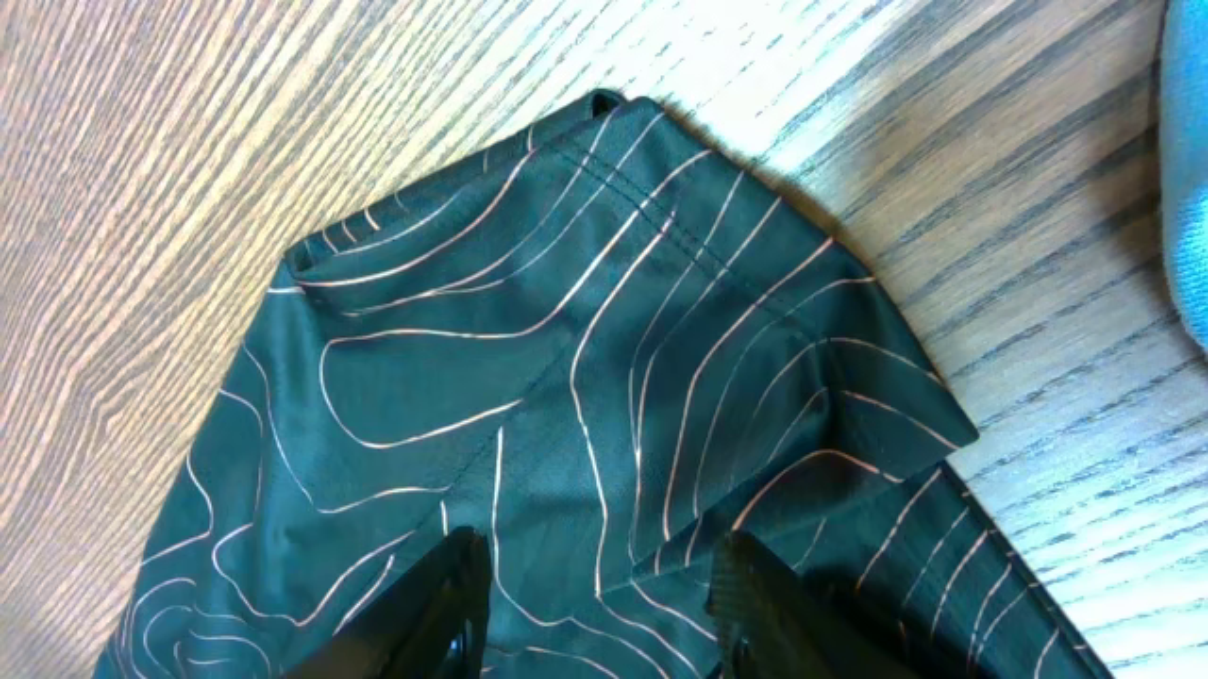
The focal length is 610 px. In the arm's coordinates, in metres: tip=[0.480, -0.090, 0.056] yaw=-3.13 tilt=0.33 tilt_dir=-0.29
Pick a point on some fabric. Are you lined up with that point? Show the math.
Fabric: pixel (576, 359)
Where the gripper would land: (674, 410)
Gap right in the picture ≈ -0.025 m
Gap up in the picture ≈ 0.008 m
Picture right, in the arm's axes = (cos(yaw), sin(yaw)) = (cos(-3.13), sin(-3.13)) = (-1.000, -0.012)
Picture up, in the arm's axes = (-sin(yaw), cos(yaw)) = (0.012, -1.000)
Move = gap right × picture right + gap up × picture up = -0.025 × (-1.000, -0.012) + 0.008 × (0.012, -1.000) = (0.025, -0.008) m
Goal = tip + move = (0.480, -0.090) + (0.025, -0.008) = (0.505, -0.098) m
Distance to move = √(0.025² + (-0.008)²) = 0.026 m
Lined up (within 0.02 m)? 0.026 ≥ 0.02, so no
